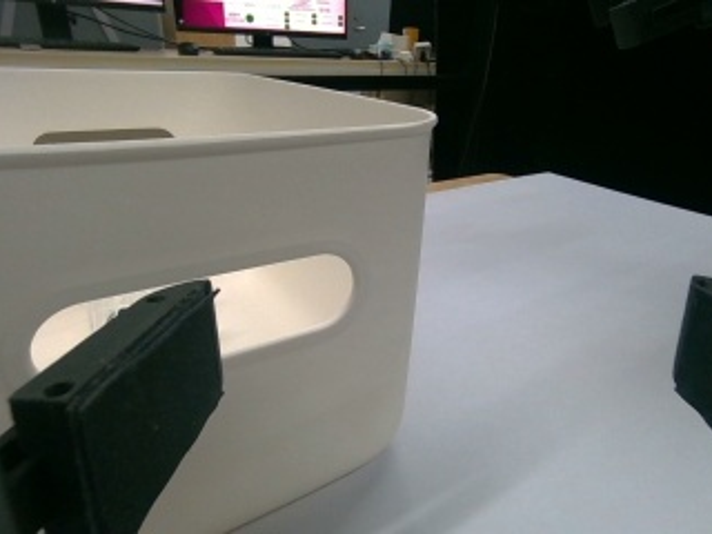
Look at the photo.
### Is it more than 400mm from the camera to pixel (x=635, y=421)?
nope

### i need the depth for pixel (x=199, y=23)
1597mm

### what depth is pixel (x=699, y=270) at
402mm

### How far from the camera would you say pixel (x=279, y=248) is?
140mm

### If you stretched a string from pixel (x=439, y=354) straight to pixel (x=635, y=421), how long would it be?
111mm

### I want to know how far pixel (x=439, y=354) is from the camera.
292mm

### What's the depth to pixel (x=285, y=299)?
331mm

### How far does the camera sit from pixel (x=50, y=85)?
307mm

